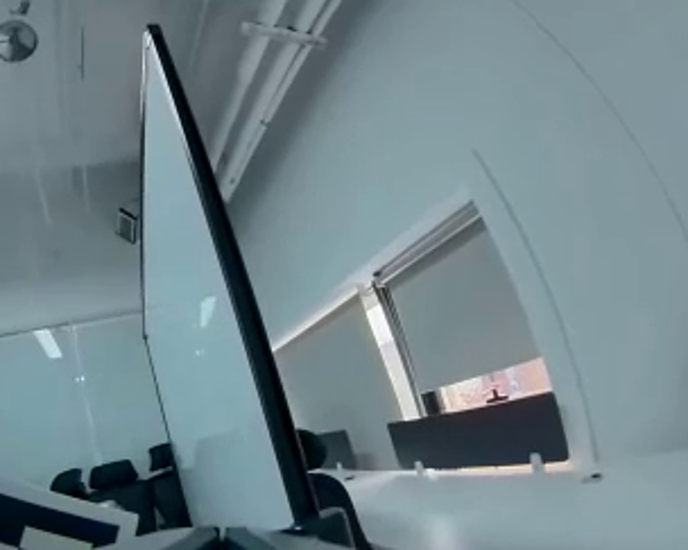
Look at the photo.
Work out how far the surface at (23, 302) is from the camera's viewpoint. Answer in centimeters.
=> 186 cm.
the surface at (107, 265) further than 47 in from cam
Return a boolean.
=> True
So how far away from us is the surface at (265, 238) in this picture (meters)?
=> 2.56 m.
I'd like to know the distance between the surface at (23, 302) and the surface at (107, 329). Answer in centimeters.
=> 73 cm.
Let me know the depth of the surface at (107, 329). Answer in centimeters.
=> 222 cm.
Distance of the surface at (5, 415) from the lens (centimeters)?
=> 144 cm.
